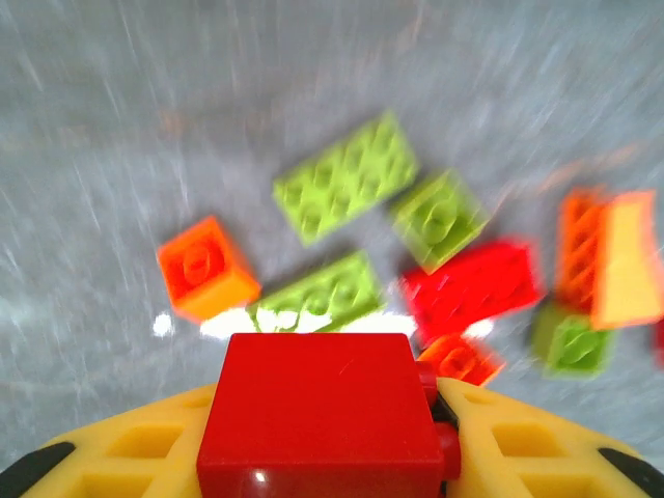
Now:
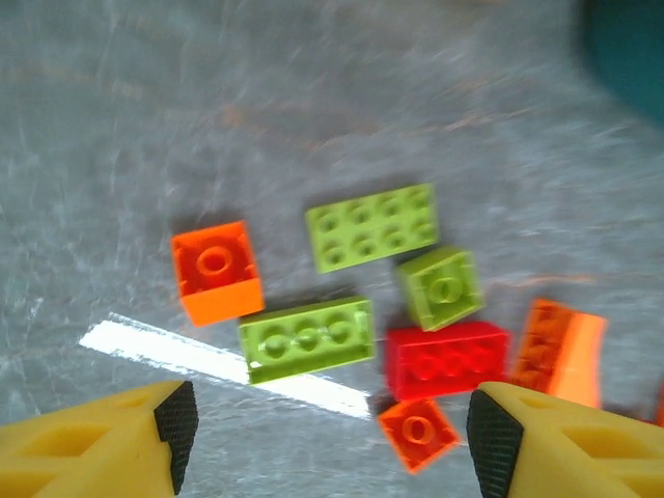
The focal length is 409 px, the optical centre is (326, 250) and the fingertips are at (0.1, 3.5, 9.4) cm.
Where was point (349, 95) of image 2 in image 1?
[276, 50]
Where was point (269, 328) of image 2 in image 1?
[279, 303]
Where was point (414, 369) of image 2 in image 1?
[433, 308]
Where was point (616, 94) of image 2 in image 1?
out of view
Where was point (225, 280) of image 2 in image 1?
[209, 277]
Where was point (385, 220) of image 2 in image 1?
[354, 168]
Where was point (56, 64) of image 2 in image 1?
[9, 136]
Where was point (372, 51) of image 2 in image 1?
out of view
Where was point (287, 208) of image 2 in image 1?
[256, 186]
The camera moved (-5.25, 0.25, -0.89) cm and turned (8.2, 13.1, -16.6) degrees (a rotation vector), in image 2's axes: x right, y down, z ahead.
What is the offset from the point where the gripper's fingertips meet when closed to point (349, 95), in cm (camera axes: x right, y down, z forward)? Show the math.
Match in image 1: (276, 50)
Lens distortion: small
Without the rotation = (276, 50) rotated by (-8.2, -13.1, 16.6) degrees = (235, 93)
Disparity in x = 235 - 349 = -114 px
Pixels from centre = 235 - 326 = -91 px
Depth = (focal length * move right - pixels from centre * move ahead) / disparity = (409 * (-5.25) - (-91) * (-0.89)) / (-114) = (-2147.25 - 80.99) / (-114) = -2228.24 / (-114) = 19.5 cm
Right of the camera = (x - centre x) * depth / focal length = (349 - 326) * 19.5 / 409 = 1.1 cm
Down from the camera = (y - centre y) * depth / focal length = (95 - 250) * 19.5 / 409 = -7.4 cm
Offset = (right, down, depth) - fingertips = (1.1, -7.4, 19.5) - (0.1, 3.5, 9.4) = (1.0, -10.9, 10.1) cm
Would closing now pinch that exact spot? no
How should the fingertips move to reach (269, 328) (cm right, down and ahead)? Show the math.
Match in image 1: (279, 303)
Lens distortion: small
Without the rotation = (279, 303) rotated by (-8.2, -13.1, 16.6) degrees = (155, 337)
Disparity in x = 155 - 269 = -114 px
Pixels from centre = 155 - 326 = -171 px
Depth = (focal length * move right - pixels from centre * move ahead) / disparity = (409 * (-5.25) - (-171) * (-0.89)) / (-114) = (-2147.25 - 152.19) / (-114) = -2299.44 / (-114) = 20.2 cm
Right of the camera = (x - centre x) * depth / focal length = (269 - 326) * 20.2 / 409 = -2.8 cm
Down from the camera = (y - centre y) * depth / focal length = (328 - 250) * 20.2 / 409 = 3.9 cm
Offset = (right, down, depth) - fingertips = (-2.8, 3.9, 20.2) - (0.1, 3.5, 9.4) = (-2.9, 0.4, 10.8) cm
Would closing now pinch that exact spot? no
